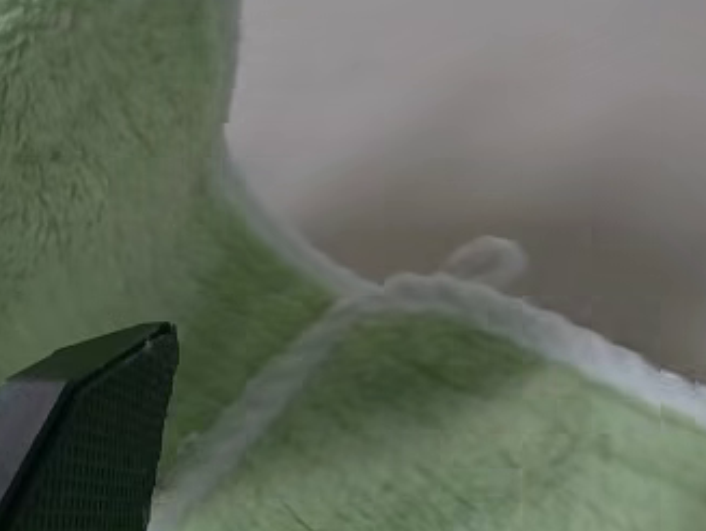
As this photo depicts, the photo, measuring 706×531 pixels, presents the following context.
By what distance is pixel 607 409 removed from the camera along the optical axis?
16.5cm

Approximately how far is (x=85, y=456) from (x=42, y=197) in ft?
0.22

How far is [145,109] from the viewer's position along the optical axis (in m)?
0.15

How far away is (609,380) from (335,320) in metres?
0.07

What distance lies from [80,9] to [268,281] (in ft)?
0.35

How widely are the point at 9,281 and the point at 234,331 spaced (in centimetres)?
8.2

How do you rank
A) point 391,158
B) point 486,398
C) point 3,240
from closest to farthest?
1. point 3,240
2. point 486,398
3. point 391,158

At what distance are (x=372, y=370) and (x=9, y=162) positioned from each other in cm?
9.6

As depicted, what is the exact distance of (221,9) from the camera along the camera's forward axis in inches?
6.06

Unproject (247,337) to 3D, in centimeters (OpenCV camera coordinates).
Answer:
(-2.5, 1.8, 20.8)

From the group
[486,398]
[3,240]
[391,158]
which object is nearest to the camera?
[3,240]

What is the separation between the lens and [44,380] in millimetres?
76

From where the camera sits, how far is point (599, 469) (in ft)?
0.52

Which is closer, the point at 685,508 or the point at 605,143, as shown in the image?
the point at 685,508

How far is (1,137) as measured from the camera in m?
0.12

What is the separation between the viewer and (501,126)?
0.25 metres

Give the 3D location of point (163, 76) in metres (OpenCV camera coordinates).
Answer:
(-0.033, -0.033, 0.147)

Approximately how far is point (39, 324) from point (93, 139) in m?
0.03

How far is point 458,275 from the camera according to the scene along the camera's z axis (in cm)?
20.7

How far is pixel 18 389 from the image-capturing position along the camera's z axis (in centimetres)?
7.5

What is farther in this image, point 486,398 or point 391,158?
point 391,158

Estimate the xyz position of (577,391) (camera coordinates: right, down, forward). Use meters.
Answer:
(0.045, 0.026, 0.170)
